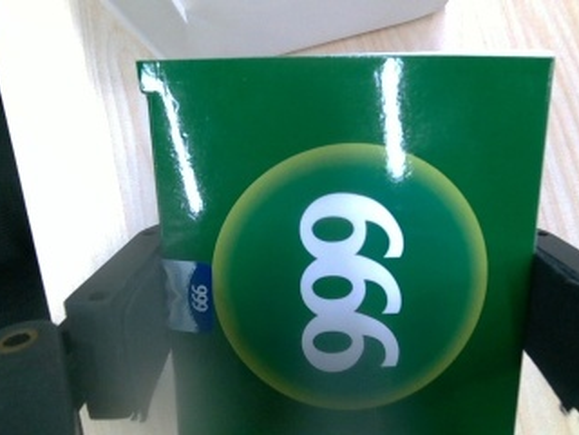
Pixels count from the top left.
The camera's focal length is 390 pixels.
Not the pixel distance, the real one: how far is the spot at 418,135 from the green box @ 348,245? [inches] Tell me briefly. I'd say 1 in.
Who's closer to the camera, the green box @ 348,245 or the spot at 122,211? Tell me briefly. Pretty sure it's the green box @ 348,245.
the depth at the spot at 344,377? [inches] Tell me briefly. 3 in from the camera.
Quick one: depth of the spot at 474,280? [inches] Tell me briefly. 3 in.
Can you tell how far the spot at 418,135 is from the camera? [inches] Tell me briefly. 3 in, roughly.
